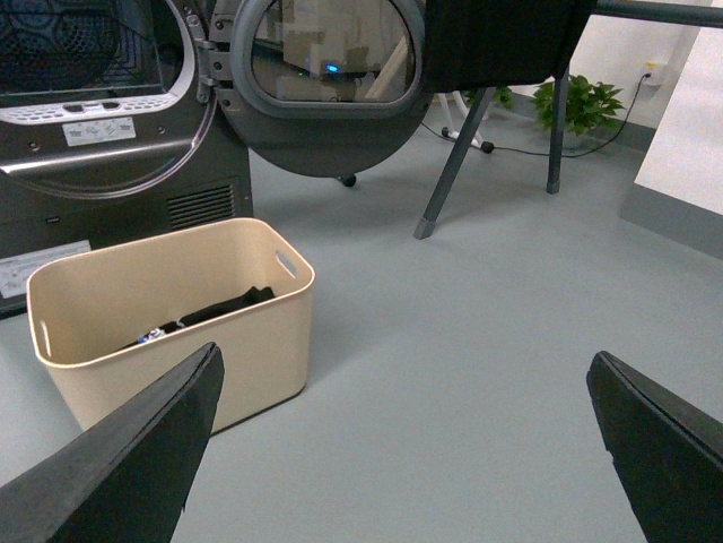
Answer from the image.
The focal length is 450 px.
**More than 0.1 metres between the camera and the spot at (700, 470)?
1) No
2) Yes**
1

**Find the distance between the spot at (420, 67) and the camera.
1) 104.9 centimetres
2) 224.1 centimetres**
1

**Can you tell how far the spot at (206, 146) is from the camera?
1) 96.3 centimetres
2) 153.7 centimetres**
1

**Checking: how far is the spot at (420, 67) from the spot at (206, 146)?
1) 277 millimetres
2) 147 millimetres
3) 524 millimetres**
3

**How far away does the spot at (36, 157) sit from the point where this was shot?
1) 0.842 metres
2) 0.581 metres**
1

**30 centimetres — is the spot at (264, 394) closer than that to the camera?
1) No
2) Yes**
1

